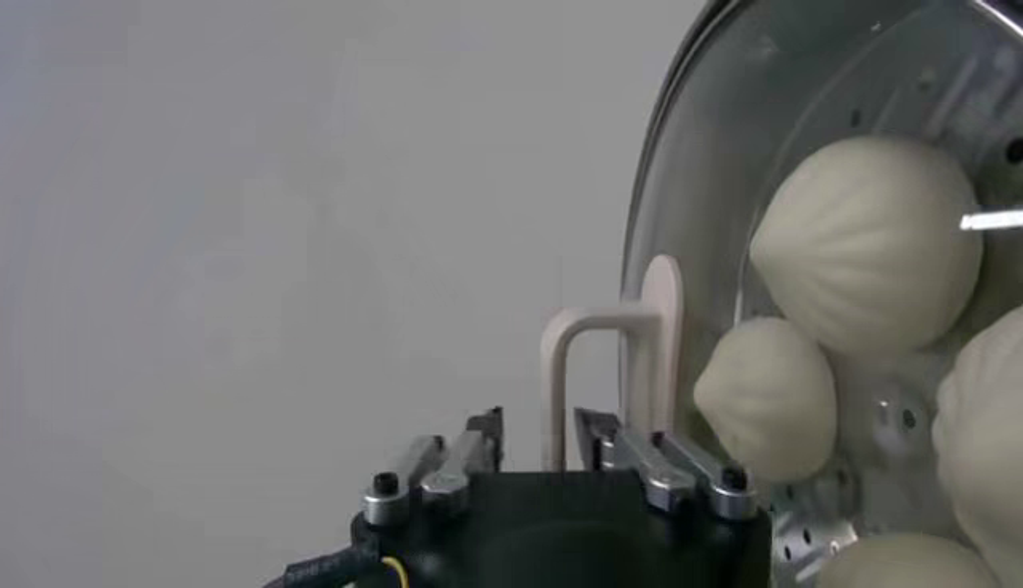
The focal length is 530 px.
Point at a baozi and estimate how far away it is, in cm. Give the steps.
Pixel: (865, 258)
Edge pixels: (823, 342), (922, 145)
Size in the image = √((922 - 823)² + (342 - 145)²) = 220 px
True size ≈ 7.1 cm
Distance from the camera = focal length · true size / size in the image = 530 · 7.1 / 220 = 17.1 cm
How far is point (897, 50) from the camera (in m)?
0.188
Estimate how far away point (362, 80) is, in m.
0.476
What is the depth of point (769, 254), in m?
0.192
